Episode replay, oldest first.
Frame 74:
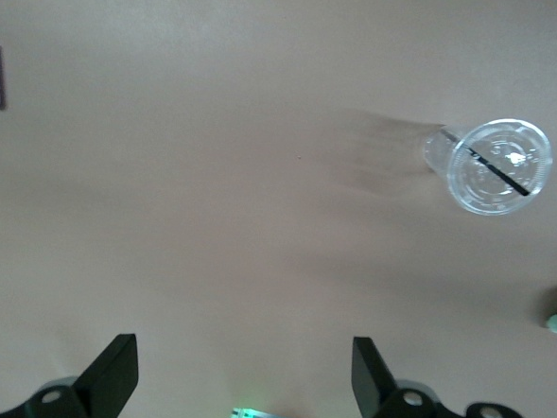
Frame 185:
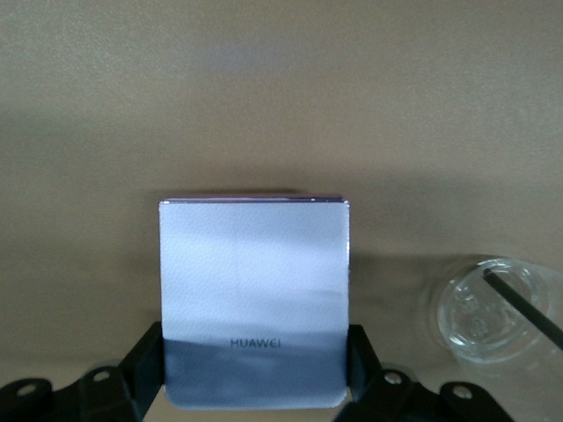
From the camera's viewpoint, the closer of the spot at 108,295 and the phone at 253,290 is the phone at 253,290.
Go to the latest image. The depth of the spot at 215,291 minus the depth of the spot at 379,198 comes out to -35 mm.
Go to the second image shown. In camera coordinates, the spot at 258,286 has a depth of 133 mm.
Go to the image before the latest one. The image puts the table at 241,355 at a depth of 621 mm.
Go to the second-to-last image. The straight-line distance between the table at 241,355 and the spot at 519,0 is 639 mm.
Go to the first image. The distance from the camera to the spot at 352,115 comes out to 494 mm.
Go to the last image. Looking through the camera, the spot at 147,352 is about 127 mm away.
